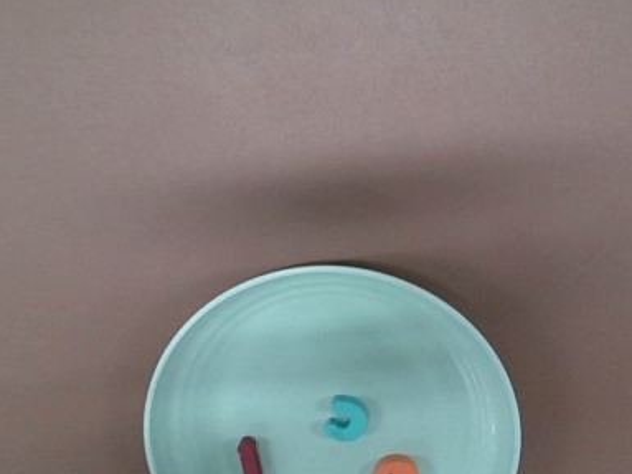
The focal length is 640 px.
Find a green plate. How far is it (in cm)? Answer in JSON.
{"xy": [296, 337], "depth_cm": 33.9}
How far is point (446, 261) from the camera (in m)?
0.331
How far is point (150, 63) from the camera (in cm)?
30.7
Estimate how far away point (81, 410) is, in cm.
35.9
